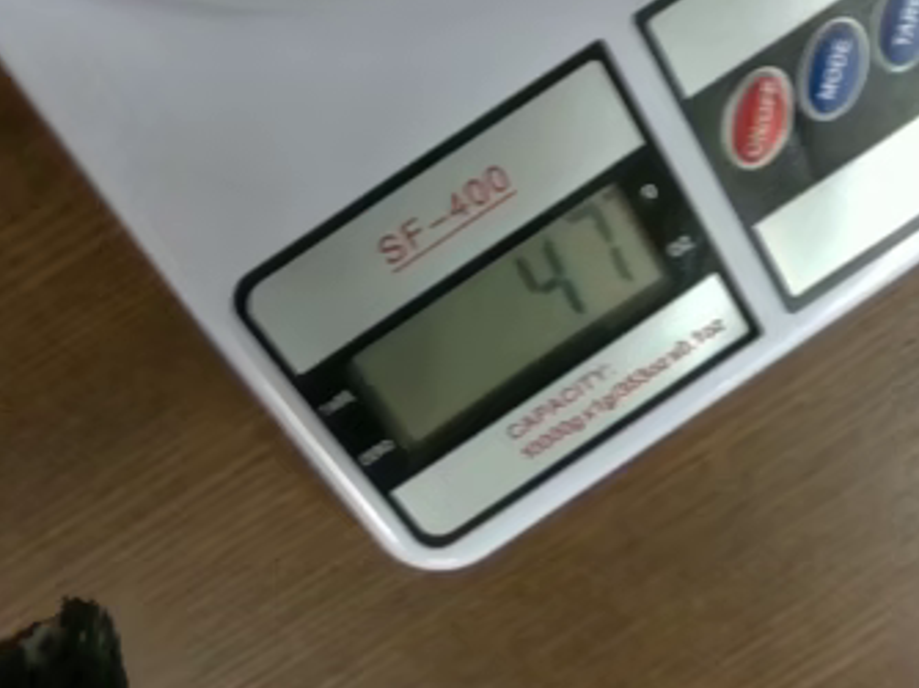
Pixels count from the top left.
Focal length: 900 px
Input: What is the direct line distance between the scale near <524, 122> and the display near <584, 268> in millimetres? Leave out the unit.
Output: 25
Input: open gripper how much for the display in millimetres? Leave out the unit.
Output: 17
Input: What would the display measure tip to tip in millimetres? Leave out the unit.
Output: 50
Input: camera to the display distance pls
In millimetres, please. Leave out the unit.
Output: 143
